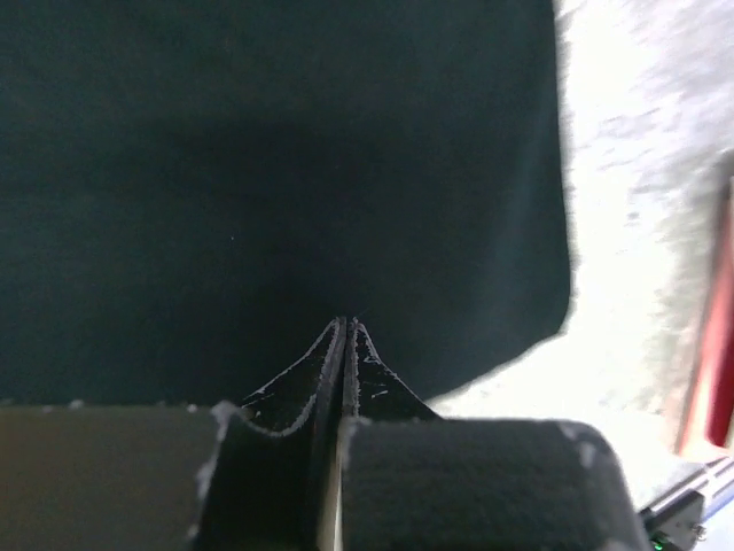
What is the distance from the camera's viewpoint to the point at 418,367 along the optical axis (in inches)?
9.04

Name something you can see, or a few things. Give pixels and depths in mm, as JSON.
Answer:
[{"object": "cloth", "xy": [288, 172], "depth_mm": 177}]

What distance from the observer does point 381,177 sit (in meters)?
0.198

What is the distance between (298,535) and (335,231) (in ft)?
0.450

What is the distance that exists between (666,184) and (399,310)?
0.234 metres

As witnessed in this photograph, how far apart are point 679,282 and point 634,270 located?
0.067 metres

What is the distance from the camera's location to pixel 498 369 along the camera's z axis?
0.270m

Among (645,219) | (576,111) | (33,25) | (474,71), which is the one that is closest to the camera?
(33,25)

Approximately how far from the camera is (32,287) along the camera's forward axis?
0.146 meters

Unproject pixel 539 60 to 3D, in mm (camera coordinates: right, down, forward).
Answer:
(89, -112, 228)

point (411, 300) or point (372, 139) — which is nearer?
point (372, 139)

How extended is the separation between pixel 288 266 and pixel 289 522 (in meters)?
0.131

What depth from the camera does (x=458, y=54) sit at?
0.669ft

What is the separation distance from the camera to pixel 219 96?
160 mm

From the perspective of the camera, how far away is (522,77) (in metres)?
0.225

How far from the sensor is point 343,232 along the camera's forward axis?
0.193 meters

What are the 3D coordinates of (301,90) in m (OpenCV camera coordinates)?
(-0.025, -0.073, 0.173)

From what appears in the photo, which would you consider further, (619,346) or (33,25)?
(619,346)
